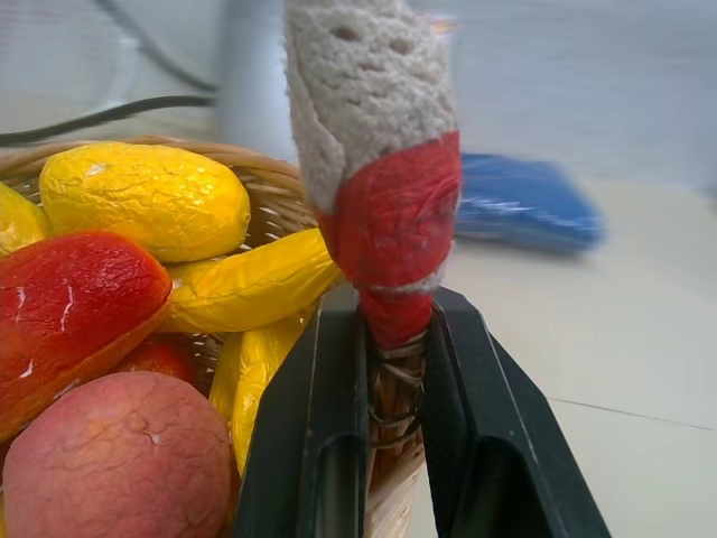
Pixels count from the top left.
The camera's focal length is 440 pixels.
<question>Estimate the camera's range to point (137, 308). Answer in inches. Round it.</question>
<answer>Approx. 6 inches</answer>
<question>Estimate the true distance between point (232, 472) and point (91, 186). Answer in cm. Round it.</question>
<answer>Approx. 11 centimeters</answer>
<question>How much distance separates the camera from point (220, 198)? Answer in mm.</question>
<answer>Approx. 168 millimeters</answer>
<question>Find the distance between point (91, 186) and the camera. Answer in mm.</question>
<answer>Approx. 159 millimeters</answer>
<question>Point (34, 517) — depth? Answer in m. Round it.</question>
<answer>Approx. 0.10 meters</answer>
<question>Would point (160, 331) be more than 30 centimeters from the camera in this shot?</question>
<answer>No</answer>
